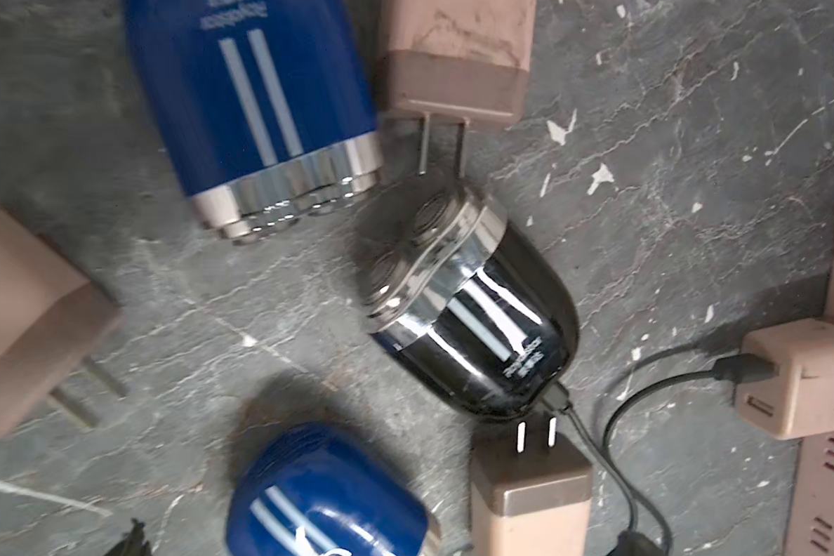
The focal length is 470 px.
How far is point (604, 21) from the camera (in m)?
0.159
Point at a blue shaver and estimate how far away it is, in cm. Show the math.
Location: (244, 55)
Edge pixels: (151, 107), (350, 30)
Size in pixels = √((350 - 151)² + (107 - 30)²) = 213 px
Physical size ≈ 5.1 cm
Depth = focal length · physical size / size in pixels = 470 · 5.1 / 213 = 11.3 cm
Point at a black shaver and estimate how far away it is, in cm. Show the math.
Location: (469, 304)
Edge pixels: (401, 242), (558, 376)
Size in pixels = √((558 - 401)² + (376 - 242)²) = 206 px
Physical size ≈ 6.5 cm
Depth = focal length · physical size / size in pixels = 470 · 6.5 / 206 = 14.8 cm
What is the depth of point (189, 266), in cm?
15.0
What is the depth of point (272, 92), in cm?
11.2
